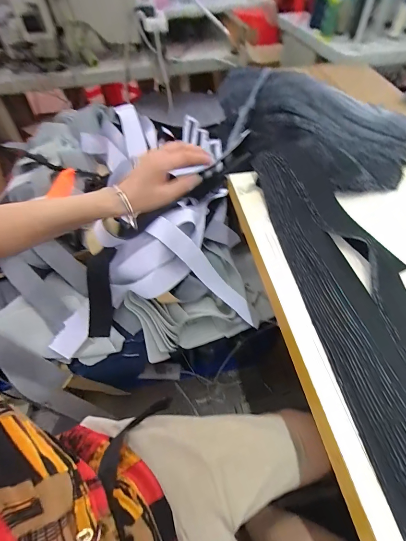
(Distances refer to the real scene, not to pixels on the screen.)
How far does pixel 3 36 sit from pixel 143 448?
1404mm

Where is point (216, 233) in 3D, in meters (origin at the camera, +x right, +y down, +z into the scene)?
(0.034, -0.094, 0.736)

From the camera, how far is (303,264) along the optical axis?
436 mm

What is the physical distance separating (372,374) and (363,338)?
0.149 ft

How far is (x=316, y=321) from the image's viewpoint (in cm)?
38.6

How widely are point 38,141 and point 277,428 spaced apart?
0.967 m

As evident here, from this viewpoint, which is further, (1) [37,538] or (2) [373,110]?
(2) [373,110]

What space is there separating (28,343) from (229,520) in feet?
1.581

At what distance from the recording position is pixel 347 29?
4.131 ft

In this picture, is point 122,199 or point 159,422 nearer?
point 122,199

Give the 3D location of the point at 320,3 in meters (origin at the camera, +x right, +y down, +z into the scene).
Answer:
(0.480, -1.094, 1.196)

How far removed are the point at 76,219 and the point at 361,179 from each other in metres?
0.515

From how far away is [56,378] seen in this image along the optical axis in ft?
2.019

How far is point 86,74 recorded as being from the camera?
102.1 centimetres

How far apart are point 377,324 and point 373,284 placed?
0.215 ft

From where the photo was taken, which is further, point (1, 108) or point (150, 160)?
point (1, 108)

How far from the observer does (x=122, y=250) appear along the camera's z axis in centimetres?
62.2

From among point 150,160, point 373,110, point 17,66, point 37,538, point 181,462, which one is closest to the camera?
point 37,538

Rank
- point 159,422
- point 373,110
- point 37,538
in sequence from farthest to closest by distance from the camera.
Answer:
point 373,110
point 159,422
point 37,538

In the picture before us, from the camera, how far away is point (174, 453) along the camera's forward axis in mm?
427

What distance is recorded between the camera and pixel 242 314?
63.6 cm

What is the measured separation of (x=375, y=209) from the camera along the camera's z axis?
556 millimetres

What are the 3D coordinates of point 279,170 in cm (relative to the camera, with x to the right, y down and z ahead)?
(13.5, -17.7, 51.9)
